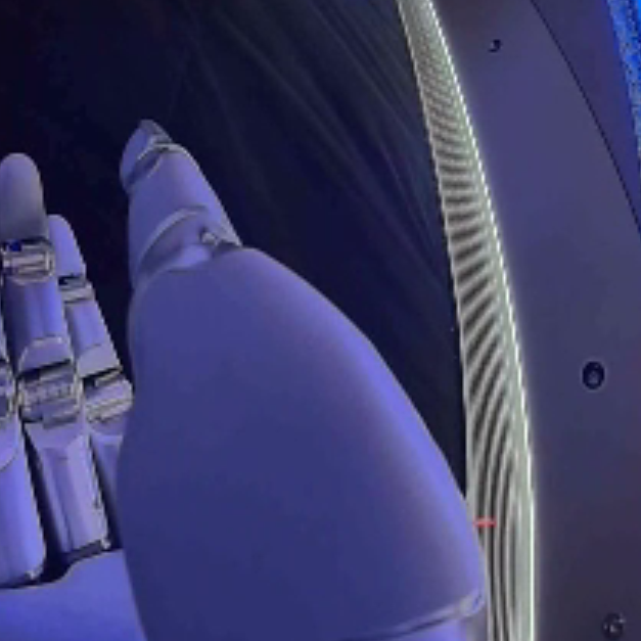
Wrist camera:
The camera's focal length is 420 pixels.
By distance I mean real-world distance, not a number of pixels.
The Euclidean distance from the spot at (519, 473) to the spot at (265, 44) measures 1.3 meters.
In this image, the depth of the spot at (246, 200) is roughly 0.8 meters.
The spot at (519, 473) appears at a camera distance of 1.3 meters.
The 3D distance between the spot at (213, 38) and the spot at (461, 443) comes to 1.2 meters.
Looking through the camera, the spot at (449, 283) is about 1.7 meters away.
